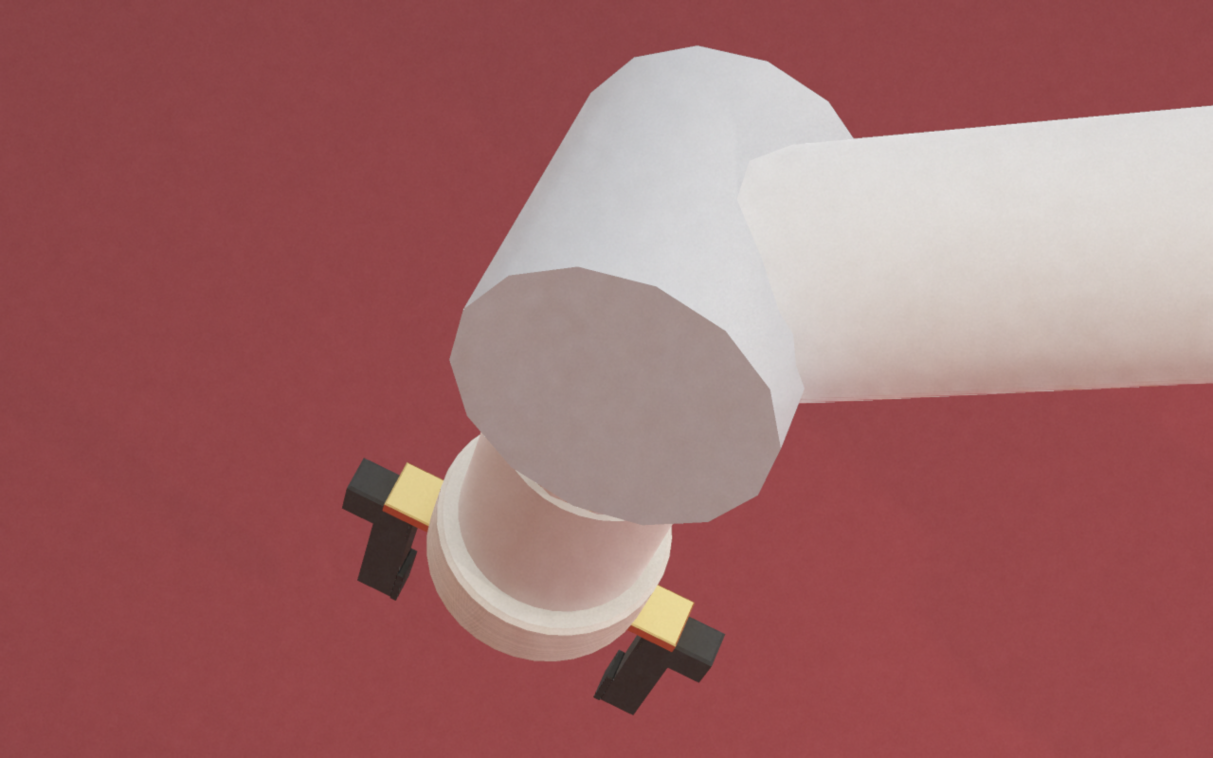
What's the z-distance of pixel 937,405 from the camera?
0.917 m

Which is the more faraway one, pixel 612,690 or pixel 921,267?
Pixel 612,690

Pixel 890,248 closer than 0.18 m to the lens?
No

